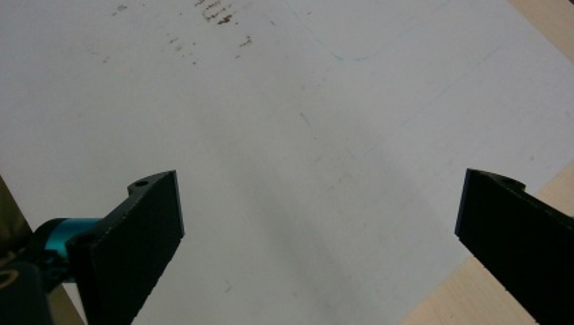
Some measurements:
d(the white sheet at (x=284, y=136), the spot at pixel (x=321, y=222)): 8.2 cm
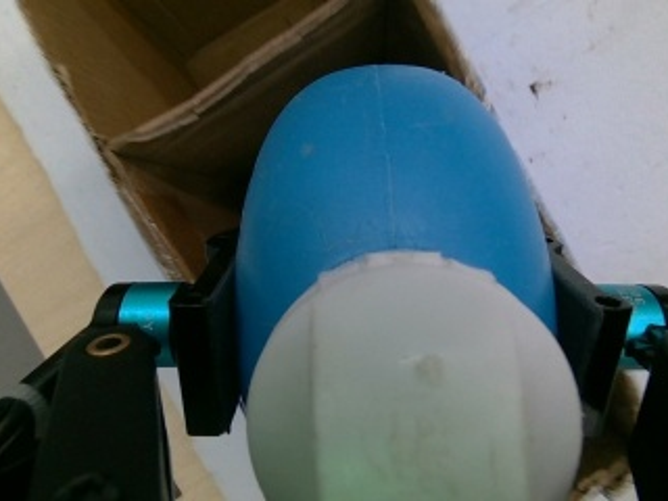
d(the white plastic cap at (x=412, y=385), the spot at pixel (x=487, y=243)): 3.5 cm
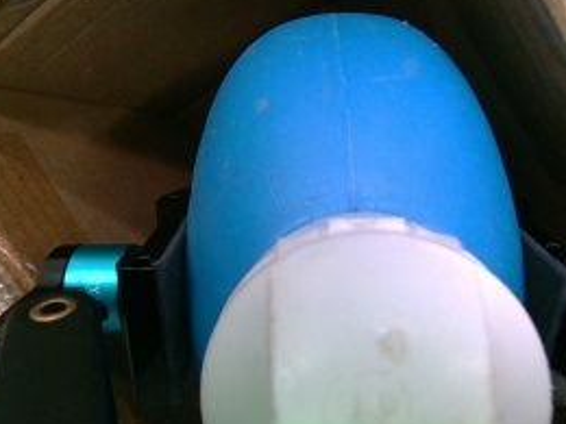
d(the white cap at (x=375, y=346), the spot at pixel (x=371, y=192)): 2.7 cm
